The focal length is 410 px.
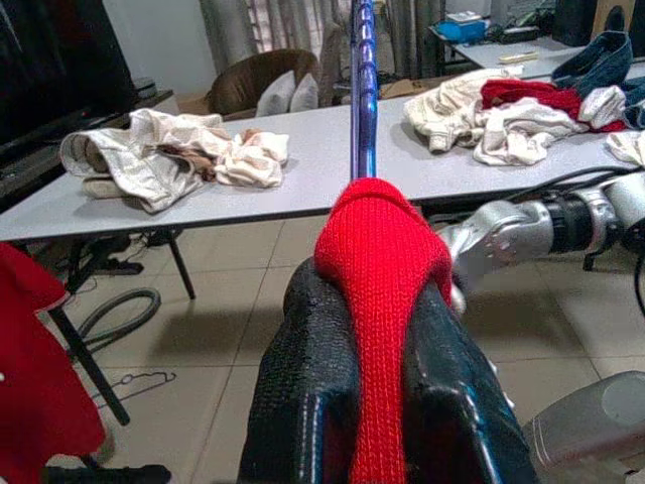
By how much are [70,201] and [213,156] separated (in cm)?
35.3

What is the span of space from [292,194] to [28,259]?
530mm

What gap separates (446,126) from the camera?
86.8 centimetres

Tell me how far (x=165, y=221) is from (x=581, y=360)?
1.201m

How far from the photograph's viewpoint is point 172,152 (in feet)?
2.973

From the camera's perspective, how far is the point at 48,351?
2.785ft

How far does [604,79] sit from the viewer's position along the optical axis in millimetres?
806

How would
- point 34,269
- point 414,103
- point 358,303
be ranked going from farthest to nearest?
1. point 414,103
2. point 34,269
3. point 358,303

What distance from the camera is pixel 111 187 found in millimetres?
910

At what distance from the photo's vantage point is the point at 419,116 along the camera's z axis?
93.2 centimetres

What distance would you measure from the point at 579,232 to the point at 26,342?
3.148ft

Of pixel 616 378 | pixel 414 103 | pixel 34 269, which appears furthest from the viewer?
pixel 414 103

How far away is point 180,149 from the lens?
35.50 inches

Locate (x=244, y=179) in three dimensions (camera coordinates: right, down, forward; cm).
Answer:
(-17.5, -12.8, 88.6)

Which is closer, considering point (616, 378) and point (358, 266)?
point (358, 266)

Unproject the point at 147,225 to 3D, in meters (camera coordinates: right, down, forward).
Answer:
(-0.346, -0.027, 0.793)

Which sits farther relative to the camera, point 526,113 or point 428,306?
point 526,113

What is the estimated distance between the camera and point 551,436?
47.1 centimetres

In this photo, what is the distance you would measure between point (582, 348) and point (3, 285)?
1.479 meters

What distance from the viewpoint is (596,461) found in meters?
0.428

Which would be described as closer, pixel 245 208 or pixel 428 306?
pixel 428 306

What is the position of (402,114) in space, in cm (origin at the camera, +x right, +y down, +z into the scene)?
(20.9, -33.7, 110.3)

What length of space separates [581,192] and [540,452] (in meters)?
0.317
